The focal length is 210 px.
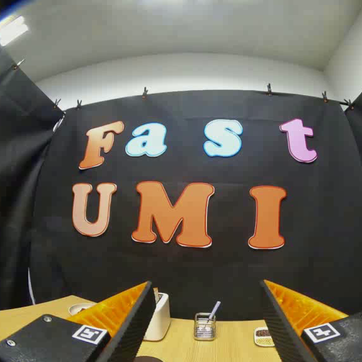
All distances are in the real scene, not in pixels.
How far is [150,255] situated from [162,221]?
0.552 ft

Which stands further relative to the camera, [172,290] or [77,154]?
[77,154]

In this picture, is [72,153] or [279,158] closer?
[279,158]

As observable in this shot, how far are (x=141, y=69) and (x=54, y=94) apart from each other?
1205mm

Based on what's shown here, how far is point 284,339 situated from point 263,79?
2128 millimetres

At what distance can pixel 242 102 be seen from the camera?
3.416ft

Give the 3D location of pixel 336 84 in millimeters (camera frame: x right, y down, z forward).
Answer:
(1565, -1247, 1484)

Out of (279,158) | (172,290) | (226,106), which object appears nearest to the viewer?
(172,290)

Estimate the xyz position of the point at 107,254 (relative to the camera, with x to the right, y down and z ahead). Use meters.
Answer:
(-0.343, 0.371, 0.844)

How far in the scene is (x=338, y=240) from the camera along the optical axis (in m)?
0.64

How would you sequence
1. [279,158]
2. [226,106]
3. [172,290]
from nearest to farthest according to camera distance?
[172,290] → [279,158] → [226,106]

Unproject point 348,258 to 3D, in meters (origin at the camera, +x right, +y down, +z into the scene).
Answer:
(0.691, 0.355, 0.591)

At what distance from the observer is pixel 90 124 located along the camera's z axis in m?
1.25

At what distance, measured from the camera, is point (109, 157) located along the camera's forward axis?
1.06m

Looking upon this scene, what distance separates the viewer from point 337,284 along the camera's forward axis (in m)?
0.56

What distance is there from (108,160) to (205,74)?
1395 millimetres

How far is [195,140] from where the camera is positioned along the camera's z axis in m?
0.97

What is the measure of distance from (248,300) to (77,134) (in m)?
1.44

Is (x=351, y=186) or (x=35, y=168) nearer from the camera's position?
(x=351, y=186)

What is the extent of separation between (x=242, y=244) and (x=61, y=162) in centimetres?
115.9

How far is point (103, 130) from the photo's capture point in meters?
1.17

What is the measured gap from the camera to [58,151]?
3.956ft

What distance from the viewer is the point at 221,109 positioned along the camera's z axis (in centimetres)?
103.8
